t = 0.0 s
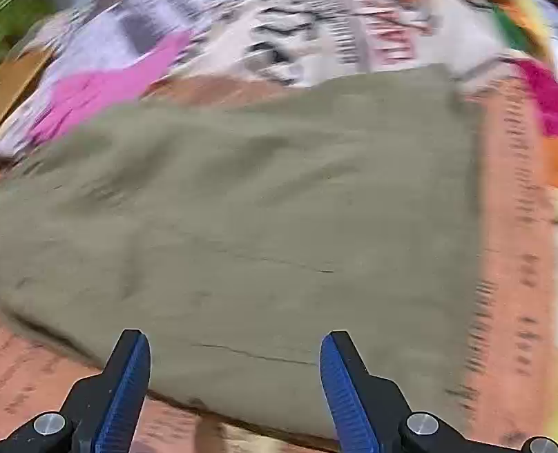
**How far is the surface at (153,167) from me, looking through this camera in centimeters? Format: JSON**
{"answer_cm": 26.1}

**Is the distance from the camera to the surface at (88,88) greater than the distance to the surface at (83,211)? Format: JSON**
{"answer": true}

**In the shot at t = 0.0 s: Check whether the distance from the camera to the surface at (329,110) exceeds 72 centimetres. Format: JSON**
{"answer": false}

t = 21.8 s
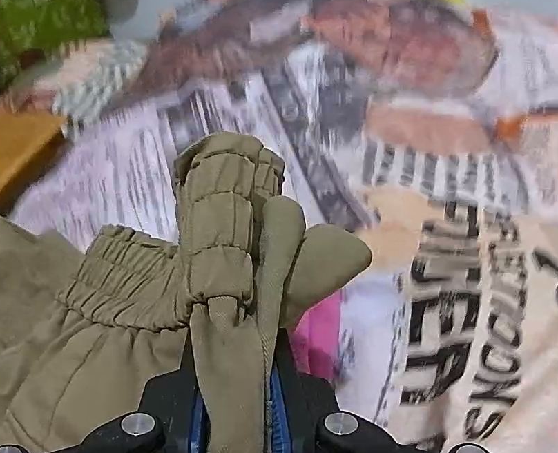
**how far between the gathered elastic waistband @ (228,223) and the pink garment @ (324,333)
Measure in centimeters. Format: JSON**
{"answer_cm": 12.6}

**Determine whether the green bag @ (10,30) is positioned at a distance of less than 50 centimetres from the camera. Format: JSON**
{"answer": false}

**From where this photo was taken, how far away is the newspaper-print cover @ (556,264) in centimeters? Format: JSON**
{"answer_cm": 23.1}

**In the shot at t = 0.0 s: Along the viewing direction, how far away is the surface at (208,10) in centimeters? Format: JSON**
{"answer_cm": 65.3}

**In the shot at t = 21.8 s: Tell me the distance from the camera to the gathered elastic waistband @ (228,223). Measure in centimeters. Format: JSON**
{"answer_cm": 13.0}

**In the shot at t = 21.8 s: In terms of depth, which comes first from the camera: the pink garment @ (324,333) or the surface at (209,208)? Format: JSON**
{"answer": "surface at (209,208)"}

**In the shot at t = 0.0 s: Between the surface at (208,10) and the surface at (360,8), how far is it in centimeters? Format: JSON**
{"answer_cm": 32.5}

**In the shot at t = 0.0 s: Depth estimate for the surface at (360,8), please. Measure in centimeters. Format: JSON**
{"answer_cm": 43.8}

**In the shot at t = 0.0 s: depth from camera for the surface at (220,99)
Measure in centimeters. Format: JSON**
{"answer_cm": 40.5}

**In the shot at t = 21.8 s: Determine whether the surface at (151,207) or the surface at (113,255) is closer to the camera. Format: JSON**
{"answer": "surface at (113,255)"}

